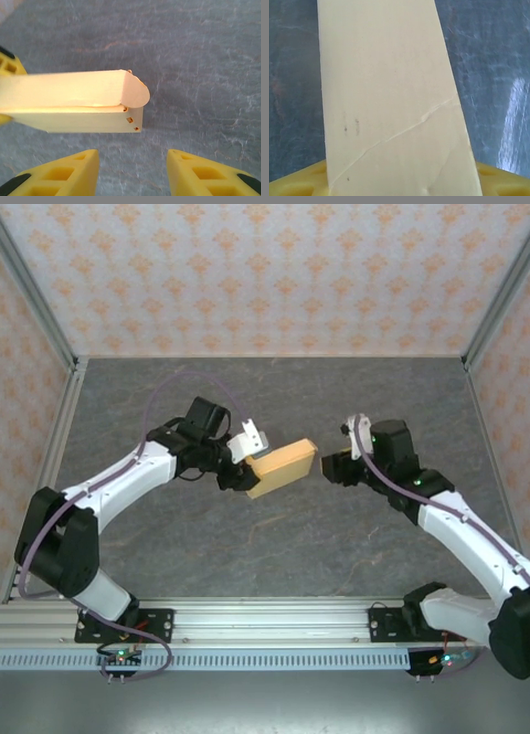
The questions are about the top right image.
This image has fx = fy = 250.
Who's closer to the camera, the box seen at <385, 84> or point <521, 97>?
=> The box seen at <385, 84>
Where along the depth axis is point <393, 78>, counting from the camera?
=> 7.7cm
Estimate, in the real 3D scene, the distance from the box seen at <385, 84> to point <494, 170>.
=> 4.5cm
